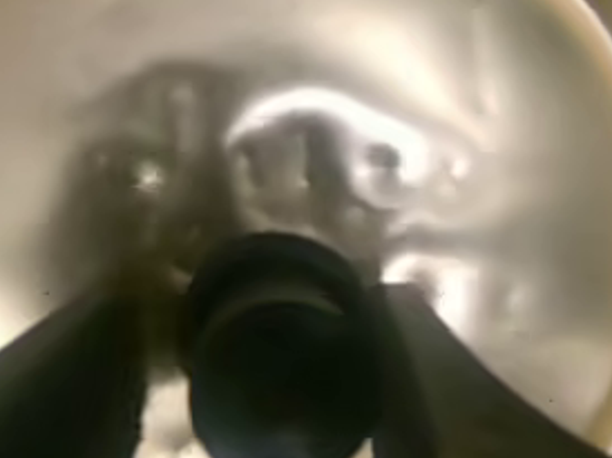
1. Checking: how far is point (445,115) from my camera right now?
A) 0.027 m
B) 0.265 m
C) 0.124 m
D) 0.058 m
C)
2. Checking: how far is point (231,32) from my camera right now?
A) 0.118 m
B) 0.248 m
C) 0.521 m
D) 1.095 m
A)
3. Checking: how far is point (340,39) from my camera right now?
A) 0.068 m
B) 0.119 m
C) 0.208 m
B)
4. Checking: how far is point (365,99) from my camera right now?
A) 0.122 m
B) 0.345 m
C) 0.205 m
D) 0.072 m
A)
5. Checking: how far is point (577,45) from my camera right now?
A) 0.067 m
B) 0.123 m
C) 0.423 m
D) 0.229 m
B)
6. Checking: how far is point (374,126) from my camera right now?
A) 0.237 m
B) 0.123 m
B)
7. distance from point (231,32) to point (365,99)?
0.021 m.
